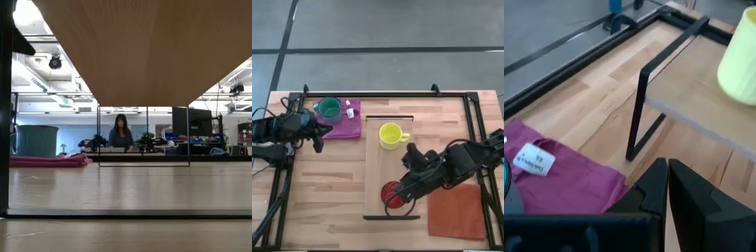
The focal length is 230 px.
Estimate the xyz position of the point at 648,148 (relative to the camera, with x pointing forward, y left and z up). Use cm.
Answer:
(42.0, -3.5, -4.2)

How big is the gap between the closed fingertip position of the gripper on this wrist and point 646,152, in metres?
0.308

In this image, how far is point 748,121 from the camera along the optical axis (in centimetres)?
26.6

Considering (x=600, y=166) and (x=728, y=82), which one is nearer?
(x=728, y=82)

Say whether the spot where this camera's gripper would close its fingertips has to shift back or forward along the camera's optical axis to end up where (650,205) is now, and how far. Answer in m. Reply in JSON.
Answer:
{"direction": "back", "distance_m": 0.047}

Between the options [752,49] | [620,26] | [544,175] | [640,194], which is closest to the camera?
[640,194]

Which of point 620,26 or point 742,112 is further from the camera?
point 620,26

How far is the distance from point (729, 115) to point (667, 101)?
0.259 ft

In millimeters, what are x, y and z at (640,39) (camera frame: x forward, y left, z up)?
(656, -32, 250)

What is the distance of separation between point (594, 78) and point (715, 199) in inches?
19.37

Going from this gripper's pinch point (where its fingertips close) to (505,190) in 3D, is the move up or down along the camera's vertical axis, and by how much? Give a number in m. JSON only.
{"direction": "down", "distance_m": 0.047}

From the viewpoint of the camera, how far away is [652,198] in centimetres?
6.5

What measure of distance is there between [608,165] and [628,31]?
0.422m

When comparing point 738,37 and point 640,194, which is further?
point 738,37

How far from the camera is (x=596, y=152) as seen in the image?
1.320ft

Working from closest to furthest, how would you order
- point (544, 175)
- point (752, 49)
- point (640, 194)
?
point (640, 194) → point (752, 49) → point (544, 175)

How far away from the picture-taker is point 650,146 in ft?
1.392

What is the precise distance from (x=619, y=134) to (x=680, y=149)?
0.120 m

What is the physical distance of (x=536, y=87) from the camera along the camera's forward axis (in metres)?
0.469

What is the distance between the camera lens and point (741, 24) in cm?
24.0

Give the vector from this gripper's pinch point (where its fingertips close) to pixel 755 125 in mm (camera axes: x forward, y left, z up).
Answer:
(155, -133, 21)

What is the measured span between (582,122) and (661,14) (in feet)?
1.641

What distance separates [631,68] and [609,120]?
0.177 m

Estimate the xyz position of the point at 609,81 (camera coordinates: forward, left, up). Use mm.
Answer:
(526, 46, 101)

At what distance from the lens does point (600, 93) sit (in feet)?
1.632

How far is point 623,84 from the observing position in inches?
20.63

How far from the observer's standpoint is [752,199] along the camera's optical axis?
374 millimetres
